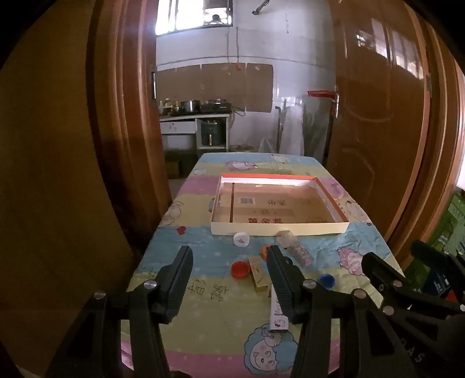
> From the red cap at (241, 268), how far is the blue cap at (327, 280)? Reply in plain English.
Best guess: 14.4 centimeters.
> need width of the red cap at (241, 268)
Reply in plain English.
Somewhere near 3.1 centimeters.
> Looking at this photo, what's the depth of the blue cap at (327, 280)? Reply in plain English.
Close to 23.9 centimeters.
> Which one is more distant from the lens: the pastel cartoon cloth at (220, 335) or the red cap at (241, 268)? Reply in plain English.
That would be the red cap.
